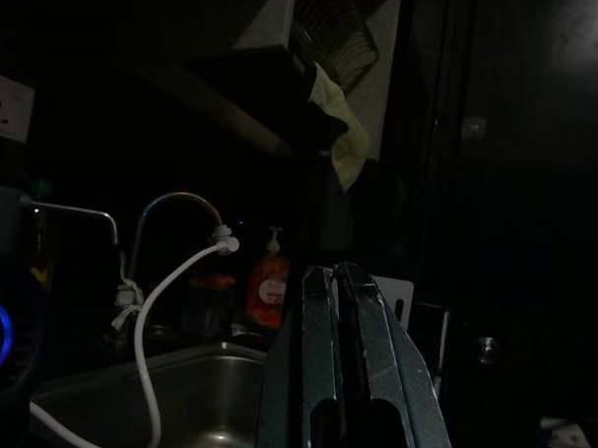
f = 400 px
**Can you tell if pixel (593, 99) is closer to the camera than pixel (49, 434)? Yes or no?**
no

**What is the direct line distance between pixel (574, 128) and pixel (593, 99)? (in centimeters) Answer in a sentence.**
Going straight from pixel (574, 128) to pixel (593, 99) covers 7.1 centimetres.

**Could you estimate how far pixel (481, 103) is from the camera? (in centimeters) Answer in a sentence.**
The z-distance from the camera to pixel (481, 103) is 94.7 centimetres.

